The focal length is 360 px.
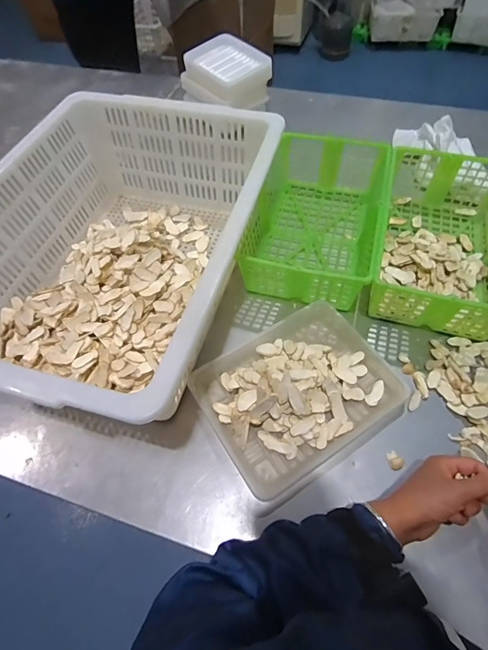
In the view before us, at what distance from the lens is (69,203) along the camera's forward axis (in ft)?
2.224

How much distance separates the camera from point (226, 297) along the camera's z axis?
0.646 meters

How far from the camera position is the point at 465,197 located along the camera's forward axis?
2.389 feet

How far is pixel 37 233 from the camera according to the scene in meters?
0.620

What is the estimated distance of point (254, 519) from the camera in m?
0.451

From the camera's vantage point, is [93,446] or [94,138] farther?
[94,138]

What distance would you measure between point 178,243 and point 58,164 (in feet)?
0.814

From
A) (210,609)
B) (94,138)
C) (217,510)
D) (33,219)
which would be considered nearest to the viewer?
(210,609)

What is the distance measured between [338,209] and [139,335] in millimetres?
478

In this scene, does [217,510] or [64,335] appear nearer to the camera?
[217,510]

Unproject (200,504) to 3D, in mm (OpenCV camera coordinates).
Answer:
(-56, 233, 469)

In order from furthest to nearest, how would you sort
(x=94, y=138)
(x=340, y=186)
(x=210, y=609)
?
(x=340, y=186) > (x=94, y=138) > (x=210, y=609)

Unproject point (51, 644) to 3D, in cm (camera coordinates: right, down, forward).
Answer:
(-74.8, 124.4, 140.3)

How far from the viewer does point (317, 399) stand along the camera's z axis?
0.504 meters

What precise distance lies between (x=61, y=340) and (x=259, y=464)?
13.25 inches

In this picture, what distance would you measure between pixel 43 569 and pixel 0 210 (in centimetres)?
165.6

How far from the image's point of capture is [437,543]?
1.410 ft

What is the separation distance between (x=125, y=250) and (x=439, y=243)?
558mm

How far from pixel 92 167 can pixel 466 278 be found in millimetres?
726

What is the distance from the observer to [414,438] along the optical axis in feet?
1.649

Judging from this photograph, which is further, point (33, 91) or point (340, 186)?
point (33, 91)

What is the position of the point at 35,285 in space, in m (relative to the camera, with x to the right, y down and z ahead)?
(-0.364, -0.068, 0.630)

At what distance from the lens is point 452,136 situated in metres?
0.770
